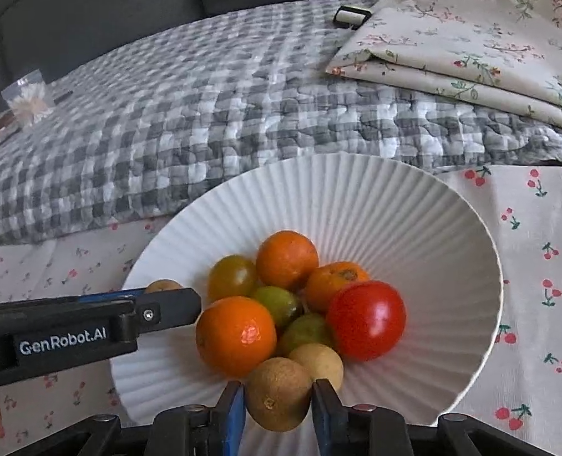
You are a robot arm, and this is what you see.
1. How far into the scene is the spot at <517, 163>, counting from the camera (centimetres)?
Depth: 24.7 cm.
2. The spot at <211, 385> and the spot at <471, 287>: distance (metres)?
About 0.139 m apart.
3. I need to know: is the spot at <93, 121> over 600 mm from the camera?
Nope.
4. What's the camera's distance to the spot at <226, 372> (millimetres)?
Its depth is about 188 mm.
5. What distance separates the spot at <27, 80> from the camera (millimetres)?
Its depth is about 526 mm.
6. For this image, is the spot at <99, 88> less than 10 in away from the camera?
Nope.
